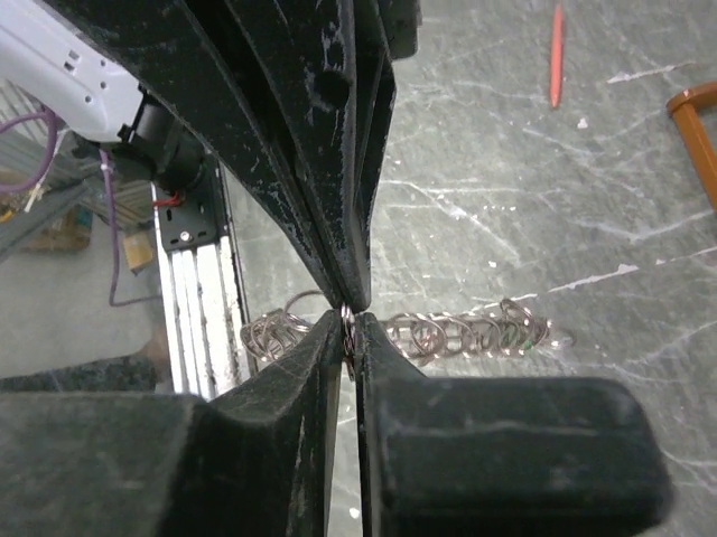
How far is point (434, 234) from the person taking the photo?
50.4cm

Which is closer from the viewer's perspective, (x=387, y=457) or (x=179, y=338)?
(x=387, y=457)

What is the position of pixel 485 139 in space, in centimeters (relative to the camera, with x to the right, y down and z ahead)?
(14.2, -15.1, 52.4)

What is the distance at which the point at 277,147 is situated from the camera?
0.10 m

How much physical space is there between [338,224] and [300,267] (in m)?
0.40

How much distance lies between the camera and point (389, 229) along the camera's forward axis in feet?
1.68

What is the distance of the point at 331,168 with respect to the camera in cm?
10.6

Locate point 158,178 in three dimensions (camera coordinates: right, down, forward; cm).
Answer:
(-23.1, -9.6, 48.5)

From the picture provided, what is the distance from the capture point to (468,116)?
53.3 centimetres

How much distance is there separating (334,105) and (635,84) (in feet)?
1.87

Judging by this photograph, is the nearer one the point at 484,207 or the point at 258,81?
the point at 258,81

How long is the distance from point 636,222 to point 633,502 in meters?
0.54

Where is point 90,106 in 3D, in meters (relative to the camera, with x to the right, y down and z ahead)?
(-0.233, -0.134, 0.367)

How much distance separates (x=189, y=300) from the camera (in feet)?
1.69

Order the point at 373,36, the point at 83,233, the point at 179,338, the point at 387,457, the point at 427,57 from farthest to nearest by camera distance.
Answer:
the point at 83,233 > the point at 427,57 > the point at 179,338 > the point at 373,36 > the point at 387,457

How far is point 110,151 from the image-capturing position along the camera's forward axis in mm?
426

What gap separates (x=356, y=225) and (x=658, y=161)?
509 mm

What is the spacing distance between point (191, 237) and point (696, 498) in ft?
1.96

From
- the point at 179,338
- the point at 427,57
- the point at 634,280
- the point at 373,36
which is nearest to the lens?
the point at 373,36

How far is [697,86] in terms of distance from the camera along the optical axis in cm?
47.1

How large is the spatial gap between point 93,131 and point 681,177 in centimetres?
60.7

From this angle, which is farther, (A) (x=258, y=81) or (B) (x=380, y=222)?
(B) (x=380, y=222)

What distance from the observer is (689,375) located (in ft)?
1.46
